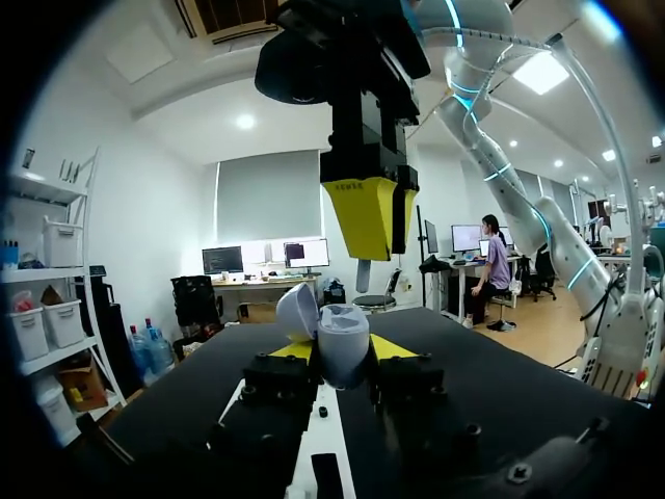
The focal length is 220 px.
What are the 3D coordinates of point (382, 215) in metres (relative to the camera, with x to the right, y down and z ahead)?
(0.015, -0.015, 0.083)

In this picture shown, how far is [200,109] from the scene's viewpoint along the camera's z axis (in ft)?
4.834

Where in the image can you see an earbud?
(361,274)

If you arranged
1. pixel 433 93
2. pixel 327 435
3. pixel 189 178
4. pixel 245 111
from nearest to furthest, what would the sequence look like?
pixel 327 435, pixel 433 93, pixel 245 111, pixel 189 178

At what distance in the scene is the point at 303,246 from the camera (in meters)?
2.677

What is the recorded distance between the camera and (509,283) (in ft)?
5.662

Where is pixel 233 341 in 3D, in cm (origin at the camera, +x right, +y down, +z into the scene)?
(-28.9, 23.2, 49.3)

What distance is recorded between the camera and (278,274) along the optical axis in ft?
8.353

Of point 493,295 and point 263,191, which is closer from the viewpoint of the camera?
point 493,295

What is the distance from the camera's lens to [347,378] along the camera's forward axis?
0.309 ft

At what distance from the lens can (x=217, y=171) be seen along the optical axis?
2817 millimetres

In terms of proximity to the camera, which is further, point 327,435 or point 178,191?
point 178,191

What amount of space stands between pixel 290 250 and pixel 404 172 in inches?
104.38

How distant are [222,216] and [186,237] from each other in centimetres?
63.2

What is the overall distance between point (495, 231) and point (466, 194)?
1501mm

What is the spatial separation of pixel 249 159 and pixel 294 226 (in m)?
1.277

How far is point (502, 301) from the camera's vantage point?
8.072ft

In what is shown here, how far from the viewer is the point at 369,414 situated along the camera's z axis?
0.223 m
